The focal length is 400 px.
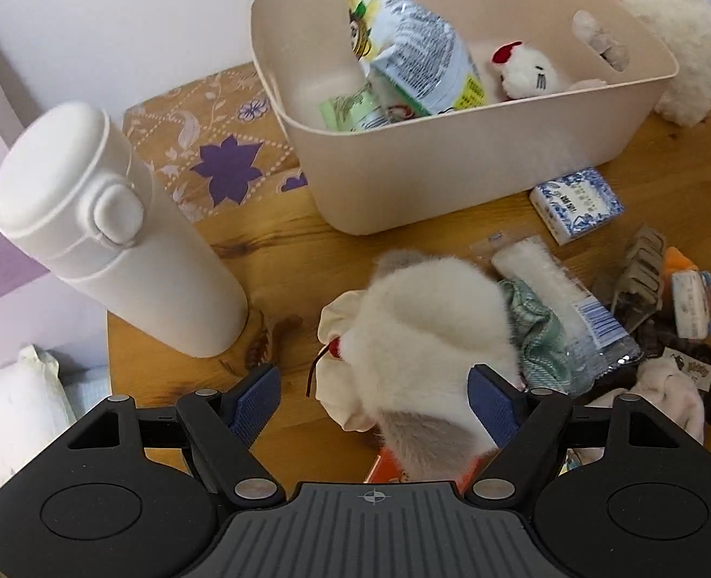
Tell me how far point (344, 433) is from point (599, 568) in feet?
0.640

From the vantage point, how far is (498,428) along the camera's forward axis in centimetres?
10.6

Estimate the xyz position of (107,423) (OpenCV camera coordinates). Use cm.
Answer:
(-6.1, 3.3, 8.1)

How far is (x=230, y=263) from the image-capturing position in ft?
0.878

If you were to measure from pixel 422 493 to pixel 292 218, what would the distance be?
24.5 centimetres

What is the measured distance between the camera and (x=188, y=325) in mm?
202

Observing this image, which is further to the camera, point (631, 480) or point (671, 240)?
point (671, 240)

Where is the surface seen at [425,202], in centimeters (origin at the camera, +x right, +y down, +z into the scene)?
(4.4, -5.4, 24.6)

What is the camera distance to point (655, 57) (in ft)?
0.695

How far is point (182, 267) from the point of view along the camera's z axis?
0.180m

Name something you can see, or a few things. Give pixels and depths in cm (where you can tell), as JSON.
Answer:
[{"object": "plastic bottle", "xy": [153, 258]}, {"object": "blue-and-white tissue pack", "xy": [577, 205], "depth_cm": 25.7}, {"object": "snack bag", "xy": [409, 45]}, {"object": "tall white flask", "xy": [105, 224]}, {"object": "small white plush", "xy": [526, 70], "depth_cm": 28.0}, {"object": "beige bin", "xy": [431, 159]}]

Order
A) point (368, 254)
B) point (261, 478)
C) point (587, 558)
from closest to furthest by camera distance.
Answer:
point (587, 558) < point (261, 478) < point (368, 254)

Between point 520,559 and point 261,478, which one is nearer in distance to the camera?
point 520,559

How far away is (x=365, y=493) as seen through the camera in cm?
6.1

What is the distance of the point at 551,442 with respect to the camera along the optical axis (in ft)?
0.239

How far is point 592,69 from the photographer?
26.9cm

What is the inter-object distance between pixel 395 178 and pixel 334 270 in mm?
82

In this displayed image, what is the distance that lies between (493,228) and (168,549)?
275mm
